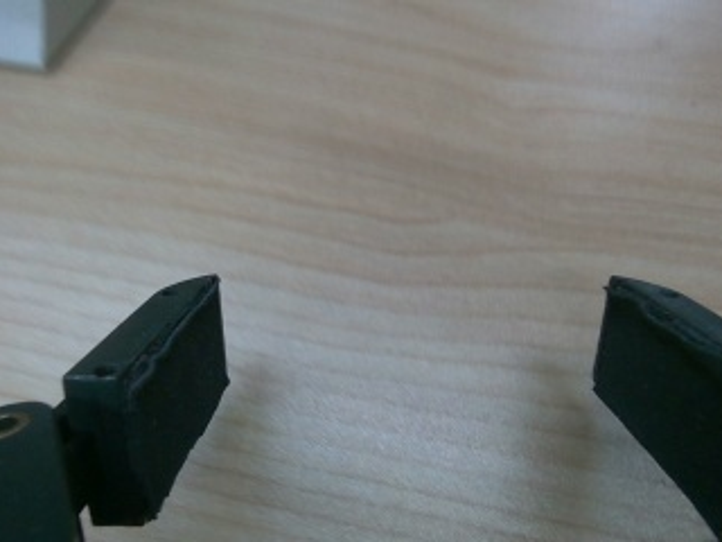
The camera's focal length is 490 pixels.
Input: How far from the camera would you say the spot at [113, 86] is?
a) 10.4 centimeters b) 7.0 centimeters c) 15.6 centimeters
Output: c
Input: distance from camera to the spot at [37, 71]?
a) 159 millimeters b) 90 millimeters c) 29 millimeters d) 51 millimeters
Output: a
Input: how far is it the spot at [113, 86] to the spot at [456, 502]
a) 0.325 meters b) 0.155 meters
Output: b
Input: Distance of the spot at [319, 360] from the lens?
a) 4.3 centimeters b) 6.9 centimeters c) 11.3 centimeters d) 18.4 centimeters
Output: c
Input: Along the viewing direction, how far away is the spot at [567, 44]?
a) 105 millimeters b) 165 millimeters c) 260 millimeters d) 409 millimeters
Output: b
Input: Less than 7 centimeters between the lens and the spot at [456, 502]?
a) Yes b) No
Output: b
